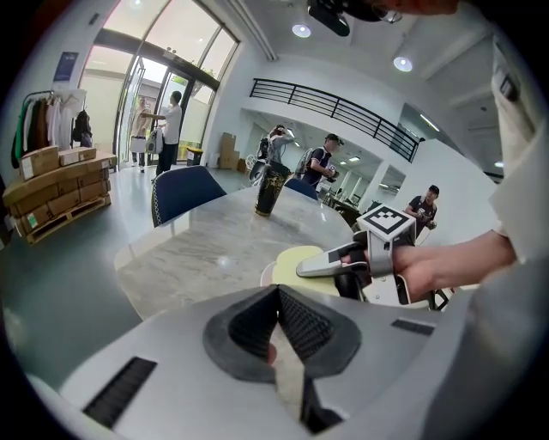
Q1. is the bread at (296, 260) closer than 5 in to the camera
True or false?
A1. False

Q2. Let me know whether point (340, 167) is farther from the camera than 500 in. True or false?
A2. False

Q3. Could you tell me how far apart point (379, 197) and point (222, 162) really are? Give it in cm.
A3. 621.7

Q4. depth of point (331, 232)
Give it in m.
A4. 0.606

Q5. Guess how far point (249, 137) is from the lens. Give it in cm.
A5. 521.9

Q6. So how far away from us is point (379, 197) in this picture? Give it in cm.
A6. 431.0

